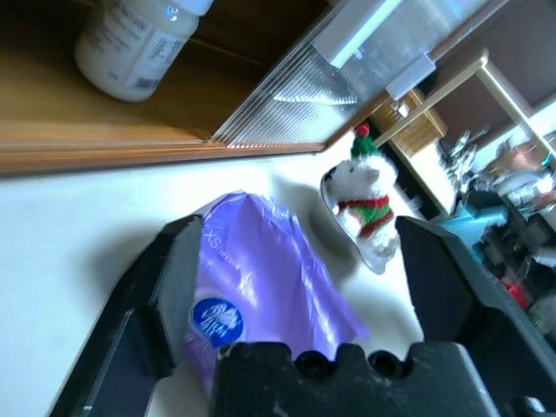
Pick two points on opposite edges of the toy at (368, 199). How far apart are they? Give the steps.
Physical span: about 12.8 cm
Edge pixels: (351, 150), (388, 254)
Apparent span = sqrt((388 - 351)^2 + (254 - 150)^2) = 110 px
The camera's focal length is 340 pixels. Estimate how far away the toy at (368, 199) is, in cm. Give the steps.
Distance from the camera = focal length * physical span / apparent span = 340 * 12.8 / 110 = 39.6 cm
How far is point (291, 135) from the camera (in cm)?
39.1
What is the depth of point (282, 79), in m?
0.264
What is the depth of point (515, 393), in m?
0.064
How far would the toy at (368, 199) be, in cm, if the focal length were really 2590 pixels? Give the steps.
Distance from the camera = focal length * physical span / apparent span = 2590 * 12.8 / 110 = 301.4 cm
